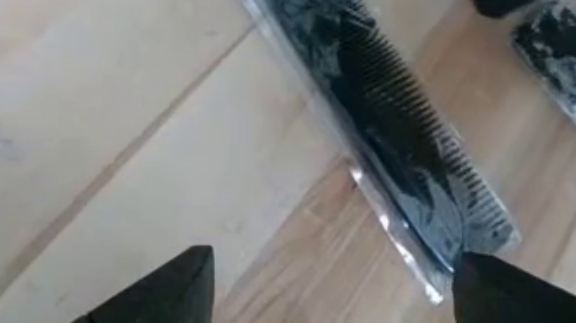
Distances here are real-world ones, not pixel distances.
distance between the spot at (213, 183) and the spot at (374, 12): 8.0 cm
distance from camera to the spot at (381, 275): 16.1 cm
the spot at (374, 12) depth: 18.6 cm
the spot at (213, 183) depth: 15.5 cm
the spot at (101, 237) camera depth: 14.4 cm
